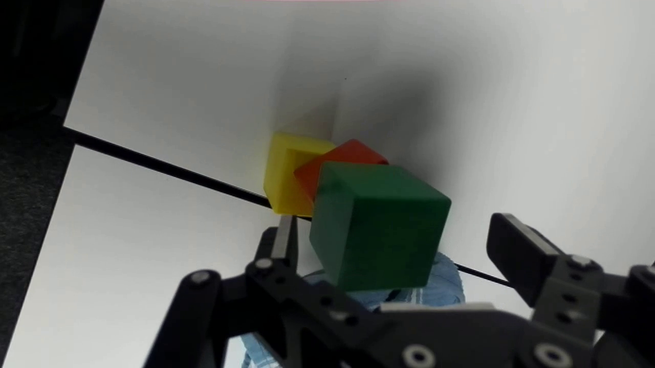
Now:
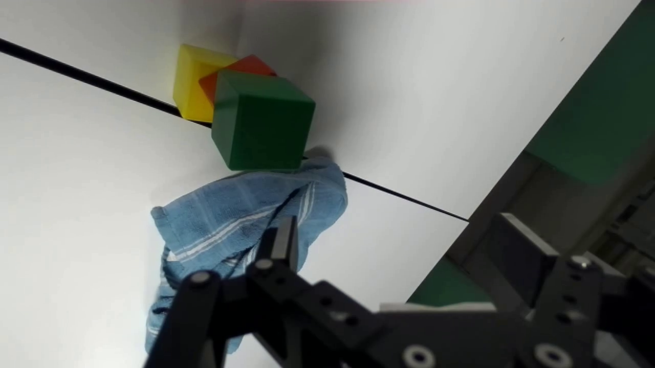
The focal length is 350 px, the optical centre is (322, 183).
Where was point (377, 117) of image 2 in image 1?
[491, 196]
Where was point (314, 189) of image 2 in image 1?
[422, 290]
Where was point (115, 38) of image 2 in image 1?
[210, 131]
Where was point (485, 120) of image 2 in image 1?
[629, 194]
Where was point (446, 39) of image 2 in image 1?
[574, 102]
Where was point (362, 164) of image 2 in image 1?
[472, 252]
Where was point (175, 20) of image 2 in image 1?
[269, 108]
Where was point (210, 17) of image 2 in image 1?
[305, 101]
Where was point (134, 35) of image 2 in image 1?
[228, 126]
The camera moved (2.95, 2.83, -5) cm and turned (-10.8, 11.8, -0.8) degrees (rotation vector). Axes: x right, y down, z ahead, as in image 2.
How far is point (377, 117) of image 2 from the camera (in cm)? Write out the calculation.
Match in image 1: (491, 196)
Lens distortion: small
Corrected for the turn = (491, 196) rotated by (10.8, -11.8, 0.8) degrees = (410, 133)
Disparity in x = 410 - 377 = 33 px
Pixels from centre = 410 - 322 = 88 px
Depth = (focal length * move right - pixels from centre * move ahead) / disparity = (350 * 2.95 - 88 * (-5)) / 33 = (1032.5 - (-440)) / 33 = 1472.5 / 33 = 44.6 cm
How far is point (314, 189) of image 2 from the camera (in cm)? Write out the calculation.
Match in image 1: (422, 290)
Lens distortion: small
Corrected for the turn = (422, 290) rotated by (10.8, -11.8, 0.8) degrees = (344, 219)
Disparity in x = 344 - 314 = 30 px
Pixels from centre = 344 - 322 = 22 px
Depth = (focal length * move right - pixels from centre * move ahead) / disparity = (350 * 2.95 - 22 * (-5)) / 30 = (1032.5 - (-110)) / 30 = 1142.5 / 30 = 38.1 cm
